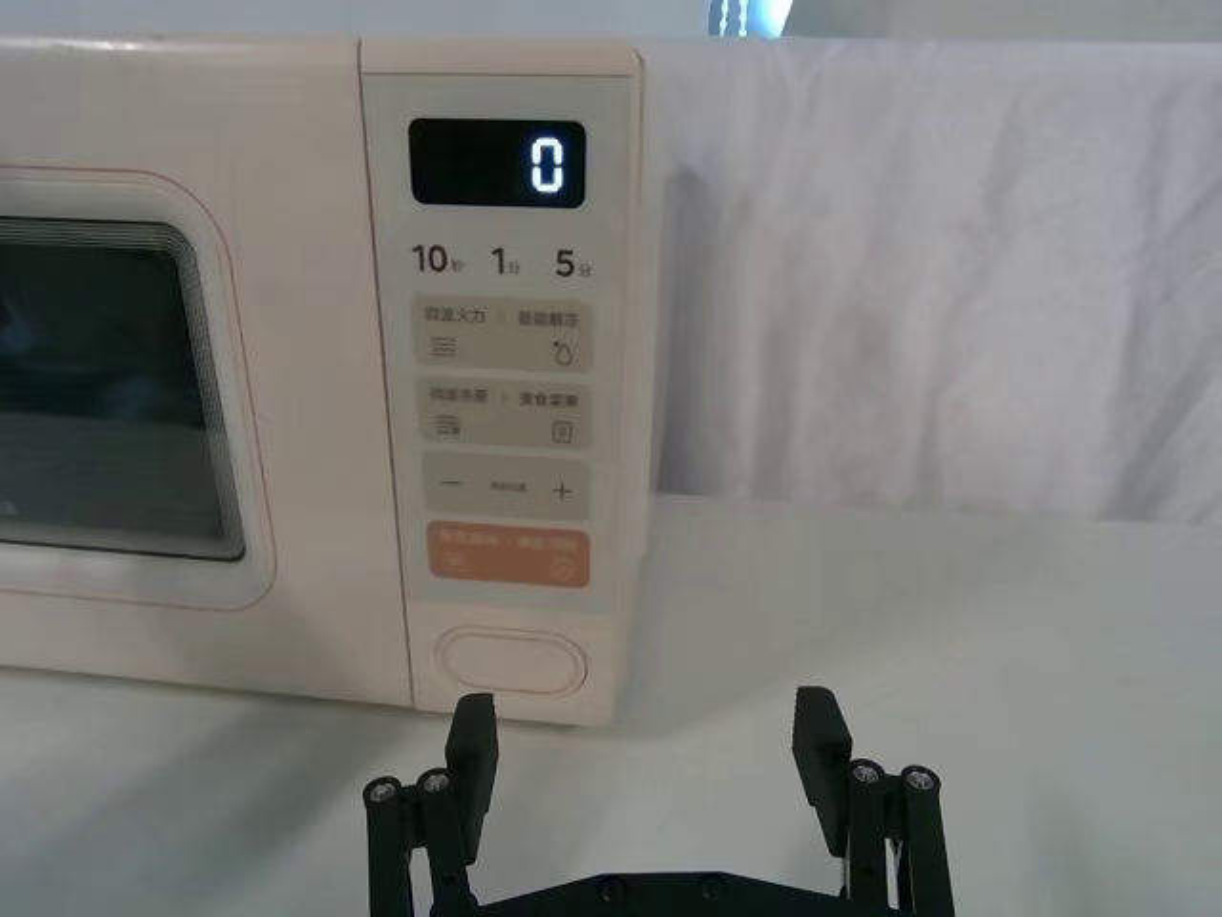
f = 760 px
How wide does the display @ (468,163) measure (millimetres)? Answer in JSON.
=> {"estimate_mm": 23}
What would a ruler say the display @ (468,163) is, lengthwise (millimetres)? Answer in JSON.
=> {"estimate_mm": 52}
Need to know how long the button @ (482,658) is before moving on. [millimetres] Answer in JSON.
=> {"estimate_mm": 58}
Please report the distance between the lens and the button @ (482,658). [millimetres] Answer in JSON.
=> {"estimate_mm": 288}
